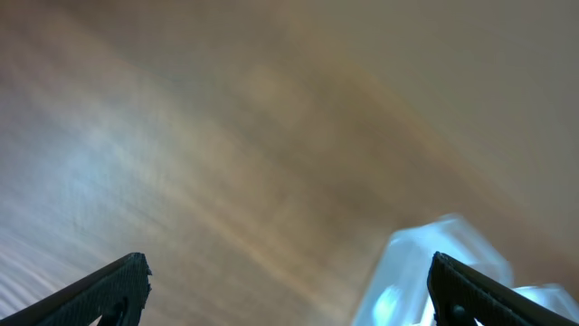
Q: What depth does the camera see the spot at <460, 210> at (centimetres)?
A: 53.4 cm
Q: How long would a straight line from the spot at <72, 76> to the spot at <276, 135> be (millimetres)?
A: 251 mm
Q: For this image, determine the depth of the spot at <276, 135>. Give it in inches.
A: 16.5 in
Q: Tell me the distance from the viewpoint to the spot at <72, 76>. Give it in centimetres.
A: 33.0 cm
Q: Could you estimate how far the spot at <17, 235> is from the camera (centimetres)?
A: 27.2 cm
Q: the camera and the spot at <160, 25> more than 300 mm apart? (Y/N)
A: Y
